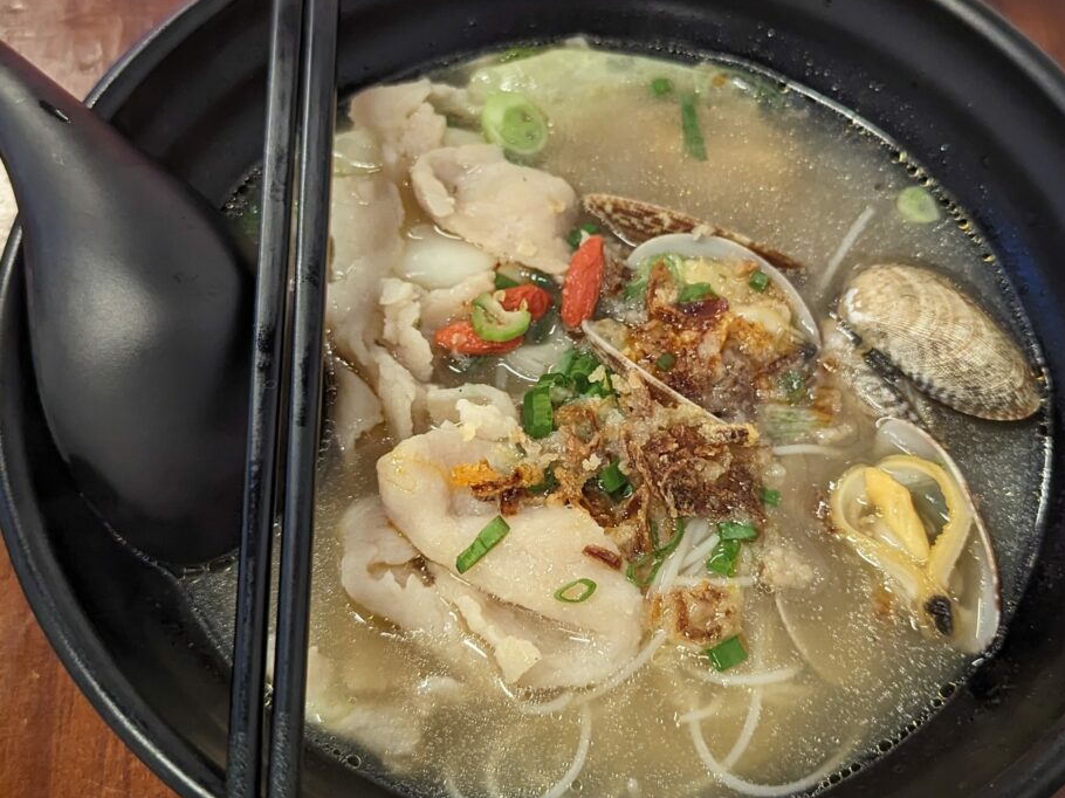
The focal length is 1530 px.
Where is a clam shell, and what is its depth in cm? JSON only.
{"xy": [977, 549], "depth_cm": 24.7}
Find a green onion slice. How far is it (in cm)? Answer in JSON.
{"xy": [653, 557], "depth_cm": 24.9}
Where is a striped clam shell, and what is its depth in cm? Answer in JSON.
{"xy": [668, 222], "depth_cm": 27.2}
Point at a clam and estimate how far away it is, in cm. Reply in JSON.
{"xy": [921, 532], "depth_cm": 24.5}
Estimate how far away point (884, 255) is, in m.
0.28
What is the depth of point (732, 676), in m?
0.24
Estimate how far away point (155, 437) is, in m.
0.23
